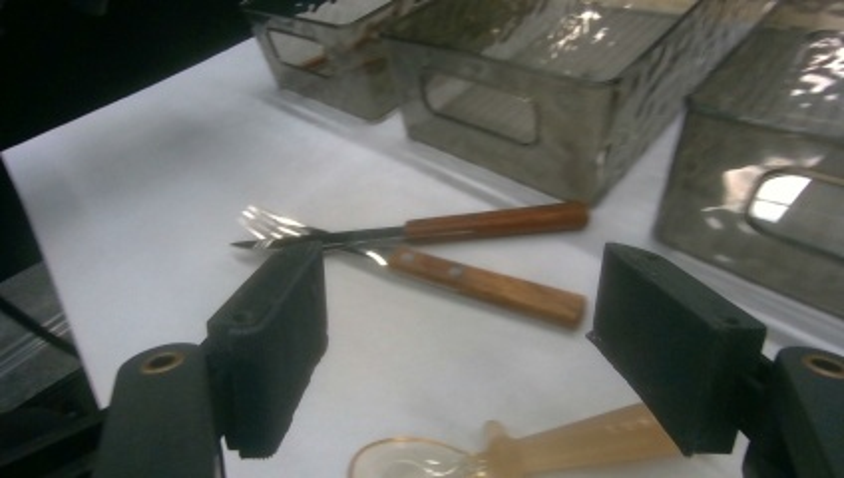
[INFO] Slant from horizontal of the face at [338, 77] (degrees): 89
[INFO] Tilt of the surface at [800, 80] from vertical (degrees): 89
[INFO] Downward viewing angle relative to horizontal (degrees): 46
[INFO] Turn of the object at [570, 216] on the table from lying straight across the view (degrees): 3
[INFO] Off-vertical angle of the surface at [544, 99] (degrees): 1
